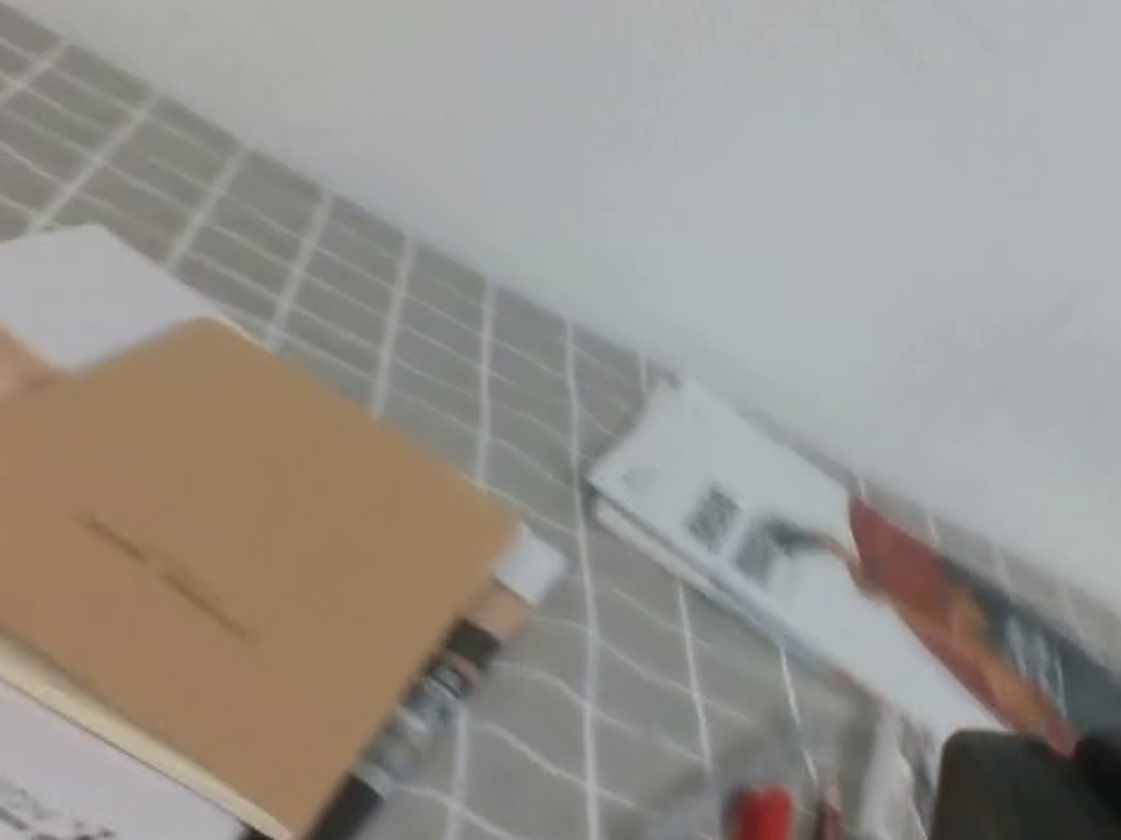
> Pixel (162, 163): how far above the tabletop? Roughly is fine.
Its height is 0 in.
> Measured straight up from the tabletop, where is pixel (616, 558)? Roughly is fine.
It's 0 in up.
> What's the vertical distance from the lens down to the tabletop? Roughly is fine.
It's 10 in up.
